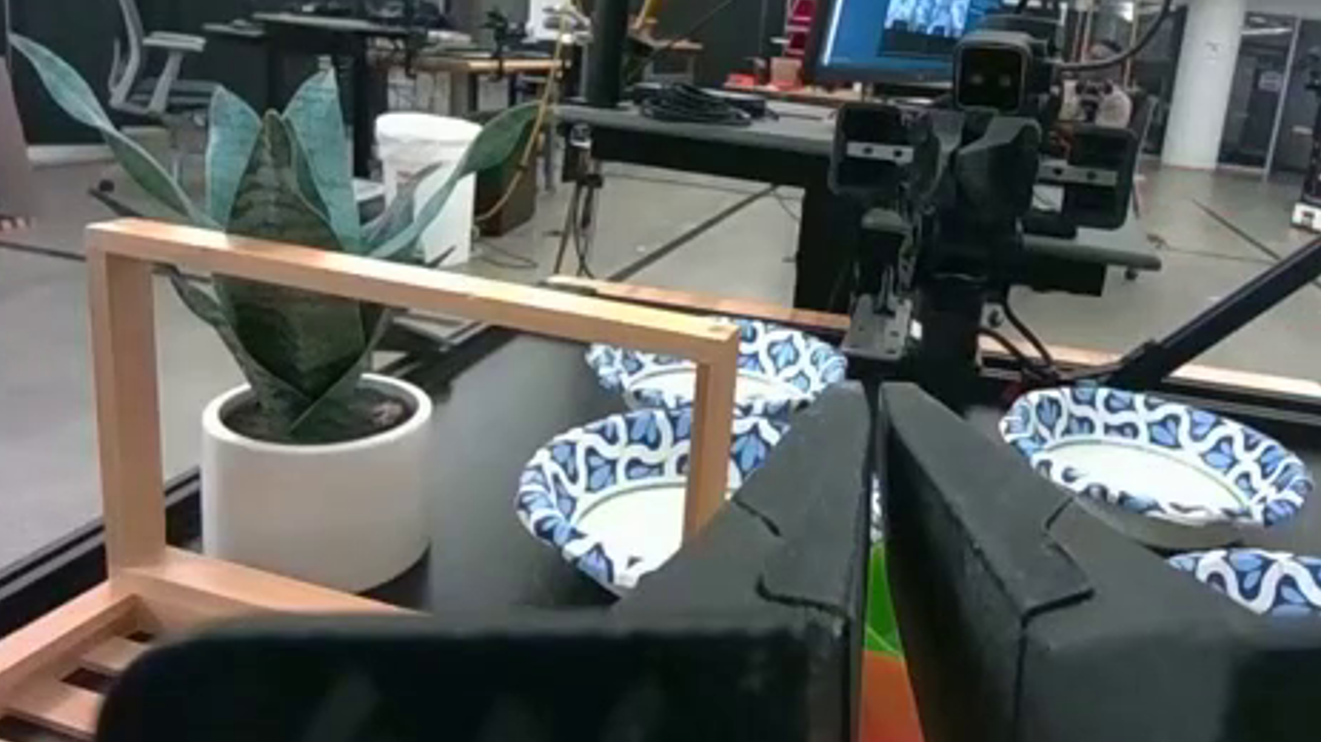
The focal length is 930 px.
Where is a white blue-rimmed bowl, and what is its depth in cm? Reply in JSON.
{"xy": [1191, 478], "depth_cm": 61.7}
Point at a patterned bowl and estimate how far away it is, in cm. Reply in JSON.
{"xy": [791, 363], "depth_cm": 72.4}
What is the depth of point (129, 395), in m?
0.37
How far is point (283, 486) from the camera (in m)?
0.40
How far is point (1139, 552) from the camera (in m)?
0.07
